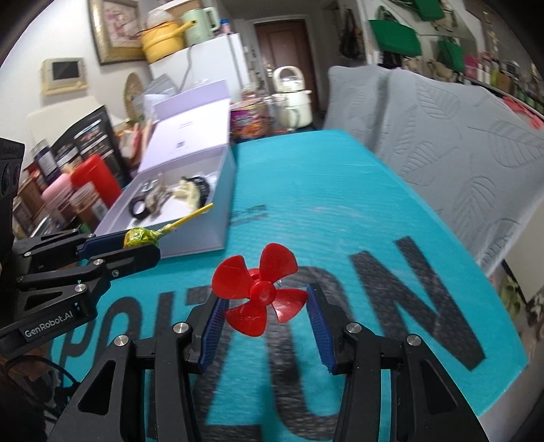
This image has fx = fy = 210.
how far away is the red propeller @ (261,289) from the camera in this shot Roughly 10.6 cm from the viewpoint.
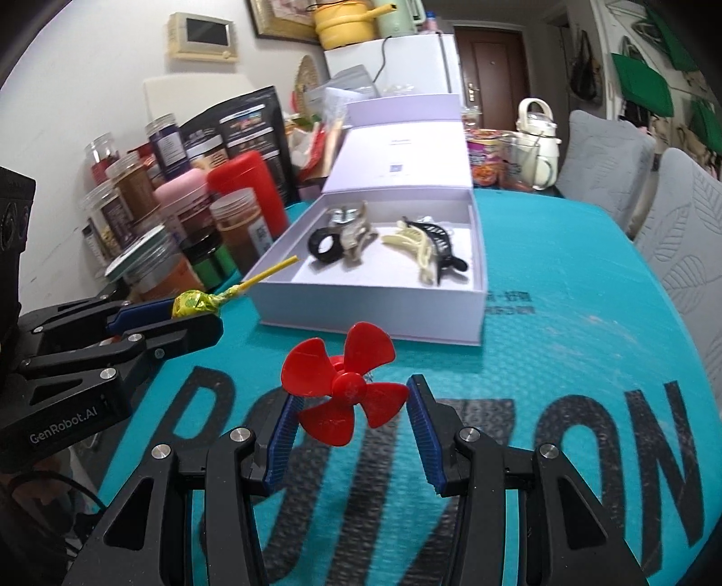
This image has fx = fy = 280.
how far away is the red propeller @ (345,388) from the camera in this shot Roughly 10.5 cm from the viewpoint.
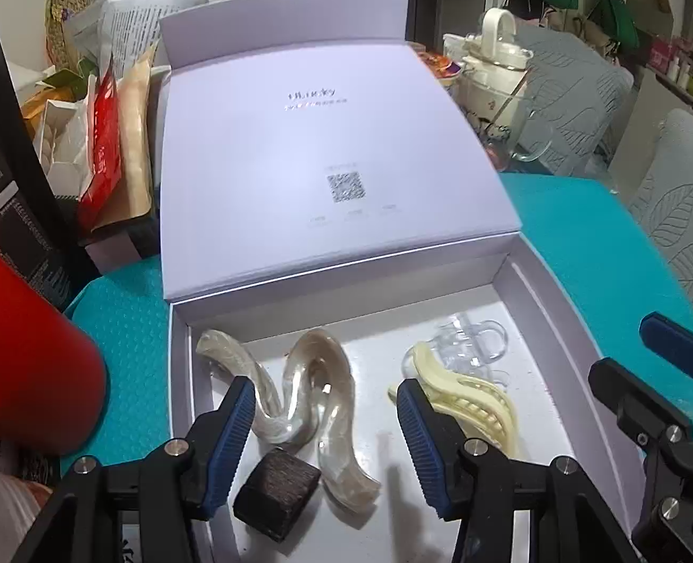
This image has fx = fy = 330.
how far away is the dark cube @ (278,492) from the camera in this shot Roughly 11.4 cm from the viewpoint.
